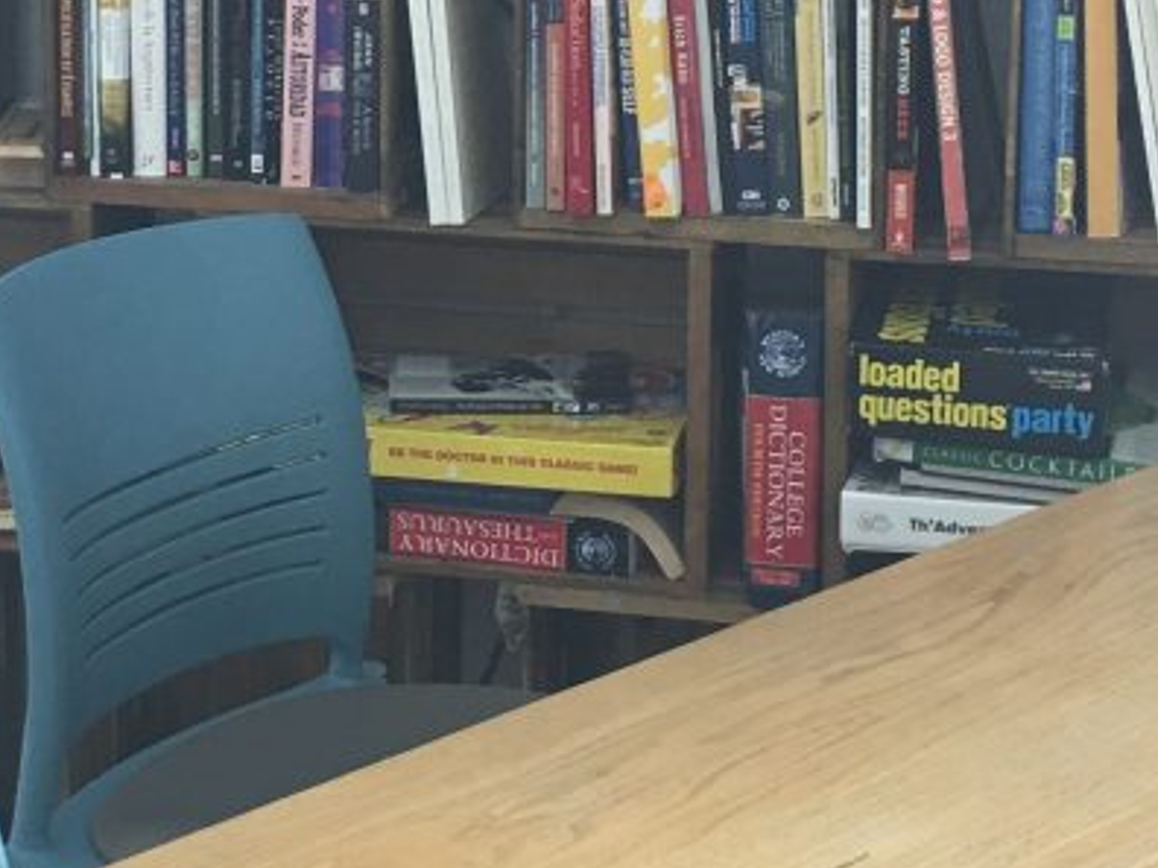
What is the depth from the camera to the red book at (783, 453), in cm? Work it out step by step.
Edges: (781, 304), (784, 601)
Physical size across the line of sight ≈ 26.9 cm
Size in pixels = sqrt((784 - 781)^2 + (601 - 304)^2) = 297 px
Focal length ≈ 3160 px
Distance = focal length * physical size / size in pixels = 3160 * 26.9 / 297 = 286.2 cm
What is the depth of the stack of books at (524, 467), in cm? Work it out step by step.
Edges: (371, 467), (683, 467)
Physical size across the line of sight ≈ 28.7 cm
Size in pixels = 683 - 371 = 312 px
Distance = focal length * physical size / size in pixels = 3160 * 28.7 / 312 = 290.7 cm
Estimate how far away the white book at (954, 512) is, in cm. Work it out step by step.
Edges: (837, 503), (1040, 509)
Physical size across the line of sight ≈ 17.7 cm
Size in pixels = sqrt((1040 - 837)^2 + (509 - 503)^2) = 203 px
Distance = focal length * physical size / size in pixels = 3160 * 17.7 / 203 = 275.5 cm
